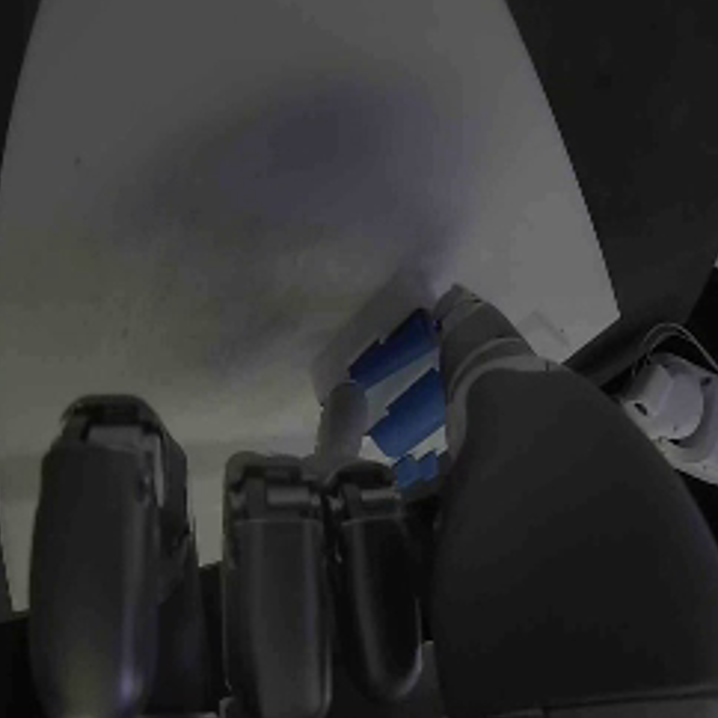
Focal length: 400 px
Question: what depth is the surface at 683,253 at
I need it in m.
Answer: 0.266

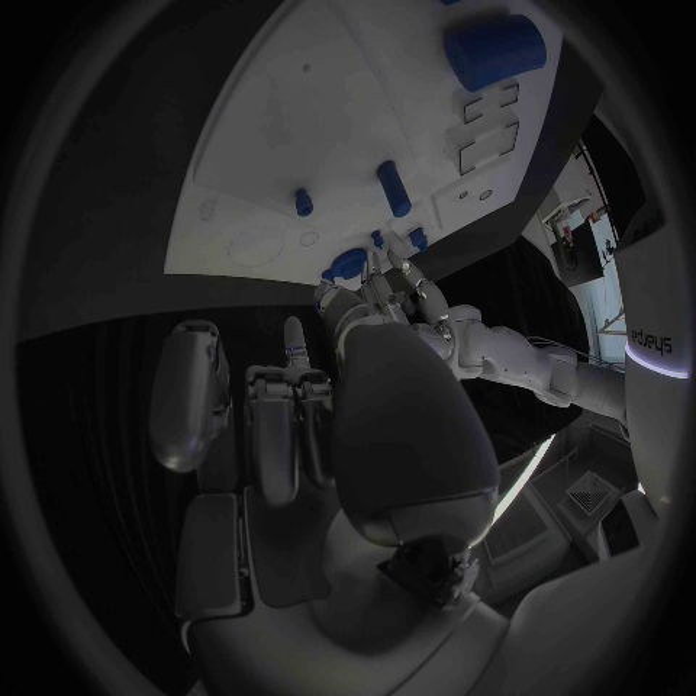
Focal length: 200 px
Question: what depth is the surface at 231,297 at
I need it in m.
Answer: 0.267

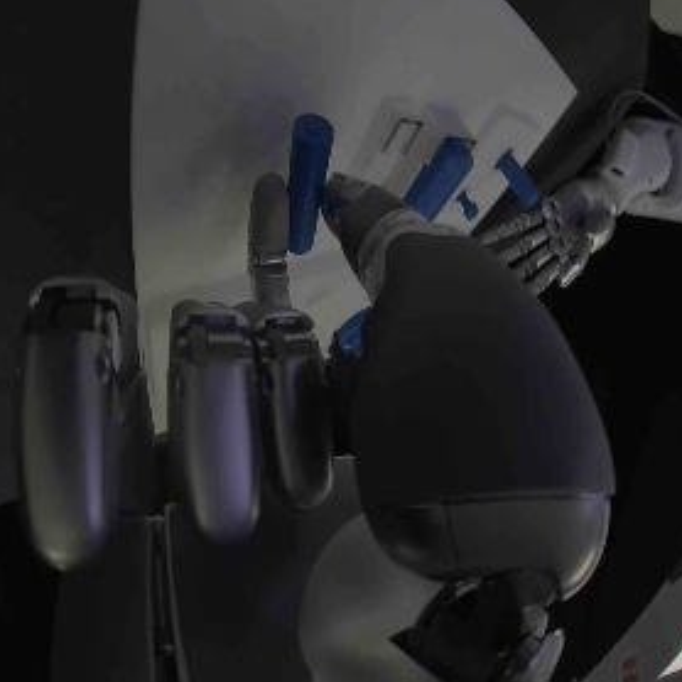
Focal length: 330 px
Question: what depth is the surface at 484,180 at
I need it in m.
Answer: 0.288

